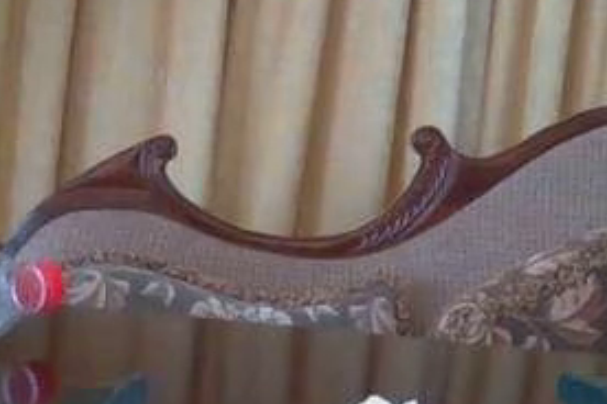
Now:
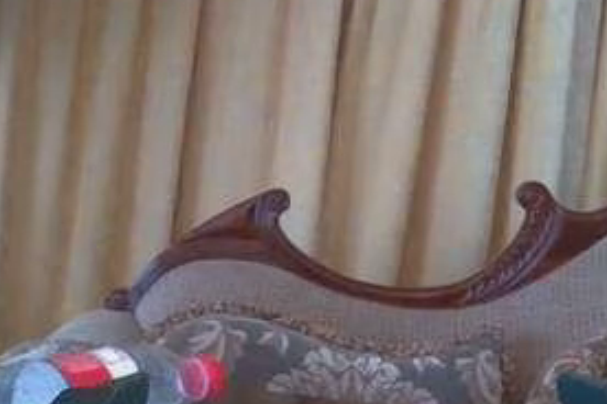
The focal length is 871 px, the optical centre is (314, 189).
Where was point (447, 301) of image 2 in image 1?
[342, 250]
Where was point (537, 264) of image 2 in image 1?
[433, 210]
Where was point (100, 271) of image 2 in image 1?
out of view
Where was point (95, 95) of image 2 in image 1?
out of view
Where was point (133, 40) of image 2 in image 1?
out of view
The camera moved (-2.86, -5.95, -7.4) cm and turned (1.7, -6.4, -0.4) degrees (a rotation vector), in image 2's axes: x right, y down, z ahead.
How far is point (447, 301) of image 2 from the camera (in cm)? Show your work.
Same point in image 1: (342, 250)
Lens distortion: small
Without the rotation = (342, 250) rotated by (-1.7, 6.4, 0.4) degrees = (440, 277)
Shift in y = 277 - 301 = -24 px
Pixels from centre = 277 - 189 = 88 px
Depth = (focal length * move down - pixels from centre * move ahead) / shift = (871 * (-5.95) - 88 * (-7.4)) / (-24) = (-5182.45 - (-651.2)) / (-24) = -4531.25 / (-24) = 188.8 cm
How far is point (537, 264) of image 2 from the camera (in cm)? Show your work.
Same point in image 1: (433, 210)
Lens distortion: small
Without the rotation = (433, 210) rotated by (-1.7, 6.4, 0.4) degrees = (534, 238)
Shift in y = 238 - 264 = -26 px
Pixels from centre = 238 - 189 = 49 px
Depth = (focal length * move down - pixels from centre * move ahead) / shift = (871 * (-5.95) - 49 * (-7.4)) / (-26) = (-5182.45 - (-362.6)) / (-26) = -4819.85 / (-26) = 185.4 cm
